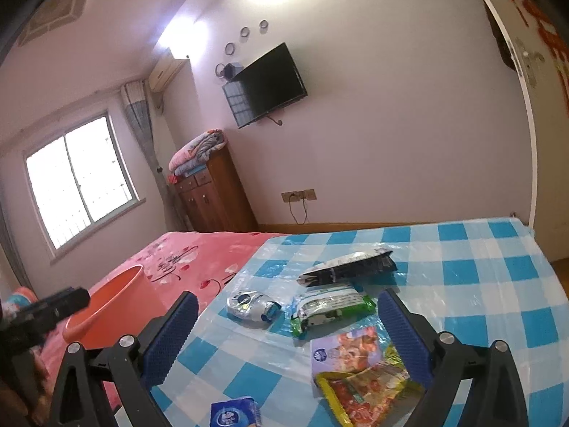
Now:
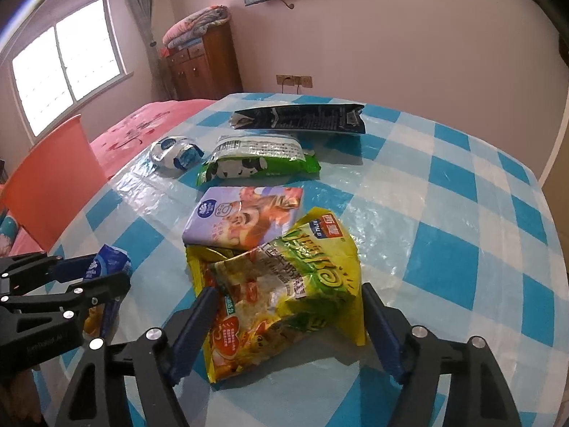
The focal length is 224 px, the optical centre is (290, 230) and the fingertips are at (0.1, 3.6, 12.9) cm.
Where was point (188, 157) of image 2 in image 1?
[272, 312]
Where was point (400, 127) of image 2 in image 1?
[414, 245]
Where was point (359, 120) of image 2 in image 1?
[391, 261]
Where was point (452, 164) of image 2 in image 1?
[457, 261]
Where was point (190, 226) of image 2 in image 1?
[315, 368]
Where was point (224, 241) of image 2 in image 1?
[344, 370]
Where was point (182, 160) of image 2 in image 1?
[268, 315]
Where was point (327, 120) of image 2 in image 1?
[370, 267]
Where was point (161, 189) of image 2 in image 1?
[256, 339]
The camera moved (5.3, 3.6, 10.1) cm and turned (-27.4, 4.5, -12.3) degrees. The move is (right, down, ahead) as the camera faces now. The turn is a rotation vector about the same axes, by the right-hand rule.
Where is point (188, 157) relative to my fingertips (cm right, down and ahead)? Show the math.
In image 1: (272, 312)
Lens distortion: too large to triangulate
Depth ≈ 22.1 cm
Right of the camera ≈ -11.3 cm
Down from the camera ≈ -8.1 cm
From the fingertips = (right, down, depth) - fingertips = (-11.3, -8.1, 22.1) - (0.1, 3.6, 12.9) = (-11.4, -11.7, 9.2) cm
Would closing now pinch that exact spot? no
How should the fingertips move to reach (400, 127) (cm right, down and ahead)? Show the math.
In image 1: (414, 245)
Lens distortion: too large to triangulate
Depth ≈ 24.6 cm
Right of the camera ≈ 14.5 cm
Down from the camera ≈ -13.5 cm
From the fingertips = (right, down, depth) - fingertips = (14.5, -13.5, 24.6) - (0.1, 3.6, 12.9) = (14.4, -17.1, 11.7) cm
Would closing now pinch that exact spot? no
